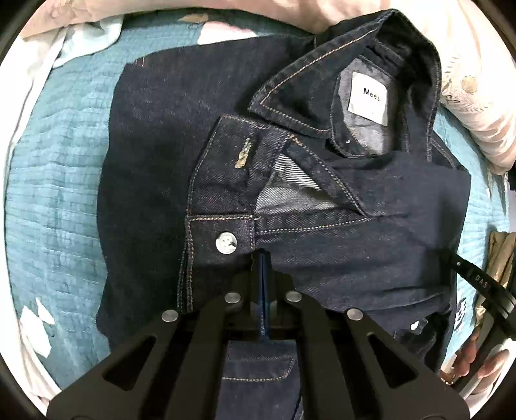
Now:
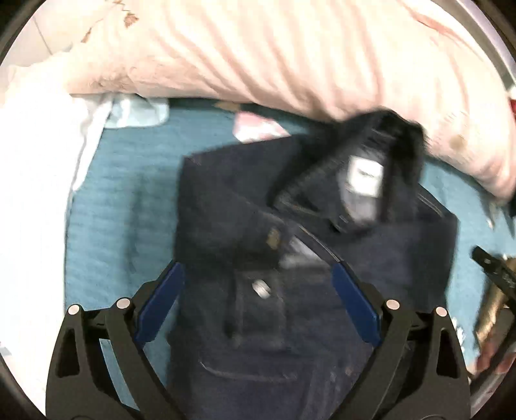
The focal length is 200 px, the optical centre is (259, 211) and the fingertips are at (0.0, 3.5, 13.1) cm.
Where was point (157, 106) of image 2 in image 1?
[109, 28]
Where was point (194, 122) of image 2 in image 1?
[150, 37]
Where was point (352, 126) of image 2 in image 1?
[354, 21]
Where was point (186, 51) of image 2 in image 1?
out of view
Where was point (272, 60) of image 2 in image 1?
out of view
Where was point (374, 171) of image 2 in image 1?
[379, 93]
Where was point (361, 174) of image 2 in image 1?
[364, 93]
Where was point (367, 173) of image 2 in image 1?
[371, 92]
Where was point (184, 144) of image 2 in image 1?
[133, 58]
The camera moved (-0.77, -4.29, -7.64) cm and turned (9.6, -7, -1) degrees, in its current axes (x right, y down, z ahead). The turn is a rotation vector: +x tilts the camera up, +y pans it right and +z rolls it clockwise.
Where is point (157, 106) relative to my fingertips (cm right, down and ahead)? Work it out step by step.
In image 1: (109, 28)
Lens distortion: too large to triangulate
Depth ≈ 23.1 cm
Right of the camera ≈ -14.7 cm
Down from the camera ≈ -15.1 cm
From the fingertips = (right, down, depth) - fingertips = (-14.7, -15.1, 23.1) - (0.0, 3.5, 13.1) = (-14.7, -18.6, 10.0) cm
Between the fingers? no
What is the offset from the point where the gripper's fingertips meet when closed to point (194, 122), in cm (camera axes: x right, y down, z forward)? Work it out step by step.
In image 1: (150, 37)
Lens distortion: too large to triangulate
Depth ≈ 24.3 cm
Right of the camera ≈ -8.8 cm
Down from the camera ≈ -12.1 cm
From the fingertips = (right, down, depth) - fingertips = (-8.8, -12.1, 24.3) - (0.0, 3.5, 13.1) = (-8.8, -15.6, 11.2) cm
Between the fingers? no
